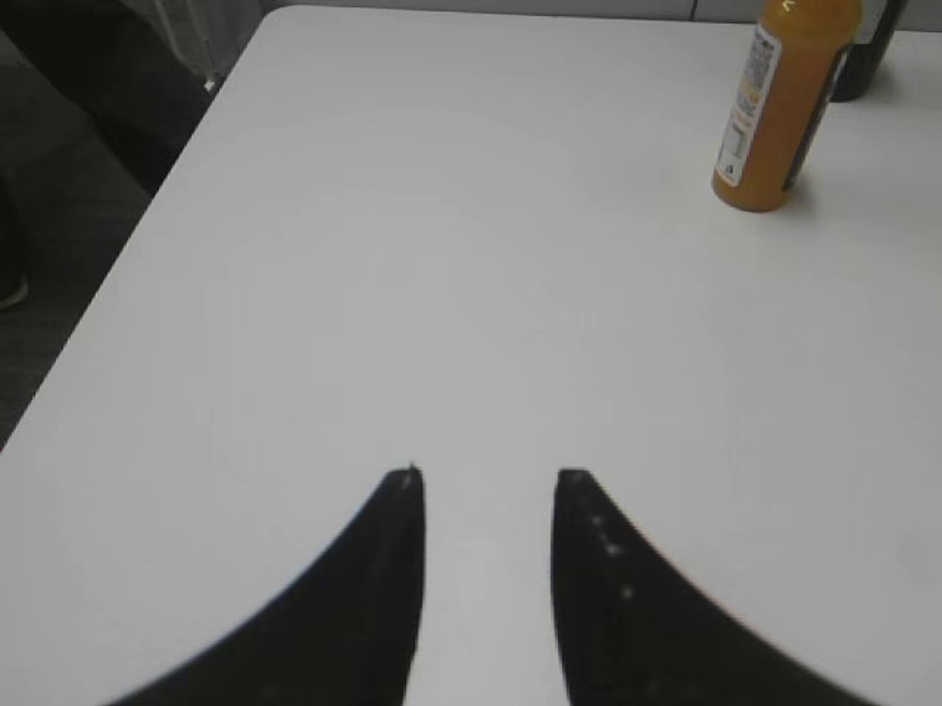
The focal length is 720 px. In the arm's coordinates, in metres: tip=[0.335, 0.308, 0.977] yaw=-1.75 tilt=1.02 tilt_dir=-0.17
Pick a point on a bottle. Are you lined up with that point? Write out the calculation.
Bottle: at (802, 37)
Spot straight below the gripper: below the picture
Gap right in the picture ≈ 0.176 m
Gap up in the picture ≈ 0.332 m
Picture right, in the arm's axes = (cos(yaw), sin(yaw)) = (cos(-1.75), sin(-1.75)) = (-0.178, -0.984)
Picture up, in the arm's axes = (-sin(yaw), cos(yaw)) = (0.984, -0.178)
Move = gap right × picture right + gap up × picture up = 0.176 × (-0.178, -0.984) + 0.332 × (0.984, -0.178) = (0.295, -0.232) m
New position = tip + move = (0.335, 0.308) + (0.295, -0.232) = (0.630, 0.076) m
Distance to move = √(0.295² + (-0.232)²) = 0.375 m
Lined up (within 0.02 m)? 0.375 ≥ 0.02, so no
